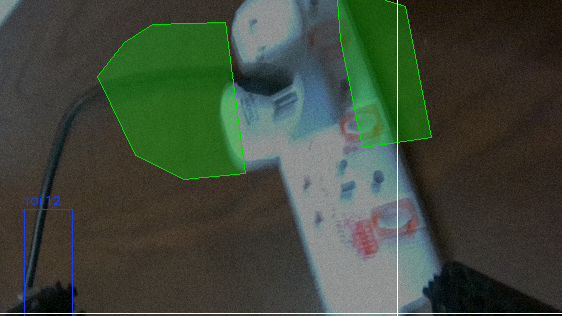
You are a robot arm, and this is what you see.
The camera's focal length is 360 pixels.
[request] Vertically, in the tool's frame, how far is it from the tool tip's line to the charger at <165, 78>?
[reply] 1.4 centimetres up
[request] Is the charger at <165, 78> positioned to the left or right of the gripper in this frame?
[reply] Left
